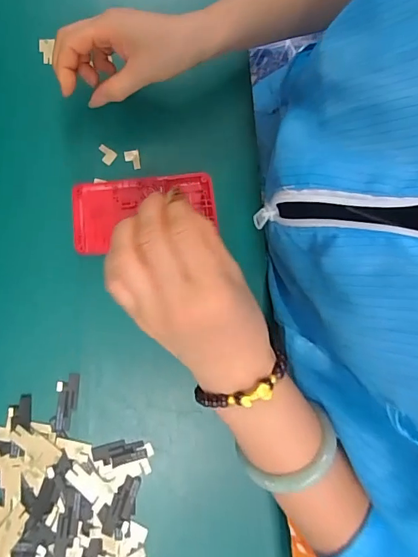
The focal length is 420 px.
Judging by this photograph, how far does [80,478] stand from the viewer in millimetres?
355

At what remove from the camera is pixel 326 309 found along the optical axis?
0.923ft

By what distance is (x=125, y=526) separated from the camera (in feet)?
1.193

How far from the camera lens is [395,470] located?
0.938 feet

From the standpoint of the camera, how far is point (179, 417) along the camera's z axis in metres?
0.377

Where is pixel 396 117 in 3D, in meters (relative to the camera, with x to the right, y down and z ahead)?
(0.097, -0.090, 0.226)

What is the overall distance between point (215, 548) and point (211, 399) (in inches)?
5.60

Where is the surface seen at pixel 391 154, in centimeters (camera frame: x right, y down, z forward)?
(9.1, -6.9, 22.5)

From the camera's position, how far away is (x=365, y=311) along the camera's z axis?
0.253 metres

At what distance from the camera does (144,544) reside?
0.366 m

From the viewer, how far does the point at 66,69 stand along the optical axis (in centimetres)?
27.3

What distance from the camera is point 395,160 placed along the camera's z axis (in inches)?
8.77

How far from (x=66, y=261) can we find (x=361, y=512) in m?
0.318

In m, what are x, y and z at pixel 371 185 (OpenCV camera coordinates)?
(0.078, -0.051, 0.221)

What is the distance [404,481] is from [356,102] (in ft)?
0.670

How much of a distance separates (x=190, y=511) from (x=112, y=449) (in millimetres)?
70

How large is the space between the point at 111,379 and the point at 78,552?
111 mm

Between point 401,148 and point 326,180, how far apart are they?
3.8 cm
